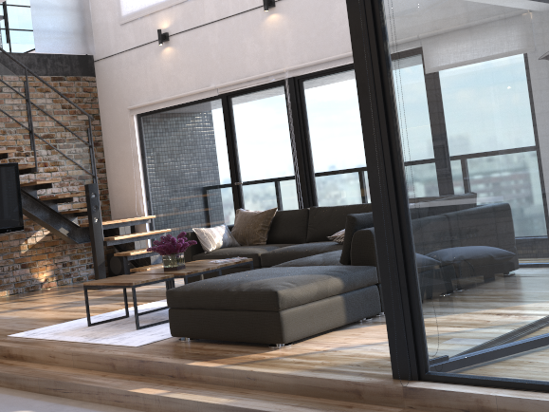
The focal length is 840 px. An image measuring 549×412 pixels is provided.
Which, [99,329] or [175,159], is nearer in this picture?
[99,329]

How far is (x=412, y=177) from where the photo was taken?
3852 millimetres

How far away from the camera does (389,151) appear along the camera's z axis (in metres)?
3.88

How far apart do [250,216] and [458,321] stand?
4.86 meters

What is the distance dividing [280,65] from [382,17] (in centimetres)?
510

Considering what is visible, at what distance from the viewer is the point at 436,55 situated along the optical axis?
3709mm

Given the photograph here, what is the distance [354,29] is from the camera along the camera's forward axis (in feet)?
12.9

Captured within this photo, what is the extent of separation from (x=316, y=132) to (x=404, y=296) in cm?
502

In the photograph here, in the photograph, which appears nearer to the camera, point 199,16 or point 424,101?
point 424,101

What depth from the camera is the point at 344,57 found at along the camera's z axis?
8.31 metres

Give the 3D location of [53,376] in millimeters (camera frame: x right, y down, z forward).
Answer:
(-1411, 1088, 5335)

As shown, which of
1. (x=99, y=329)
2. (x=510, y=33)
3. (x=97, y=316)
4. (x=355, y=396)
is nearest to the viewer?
(x=510, y=33)

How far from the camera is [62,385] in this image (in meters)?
5.16

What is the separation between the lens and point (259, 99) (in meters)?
9.25

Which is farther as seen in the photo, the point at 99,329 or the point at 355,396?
the point at 99,329

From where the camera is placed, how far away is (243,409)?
4.13 meters

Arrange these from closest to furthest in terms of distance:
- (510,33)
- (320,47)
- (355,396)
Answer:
(510,33)
(355,396)
(320,47)

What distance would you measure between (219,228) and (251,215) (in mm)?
352

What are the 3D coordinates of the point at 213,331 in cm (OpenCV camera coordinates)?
(-38, 78, 529)

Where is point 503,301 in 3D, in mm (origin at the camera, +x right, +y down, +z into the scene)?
(947, 394, 3631)

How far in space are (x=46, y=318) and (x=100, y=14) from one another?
4.91 m

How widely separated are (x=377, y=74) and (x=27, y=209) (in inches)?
262

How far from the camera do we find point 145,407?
15.2ft
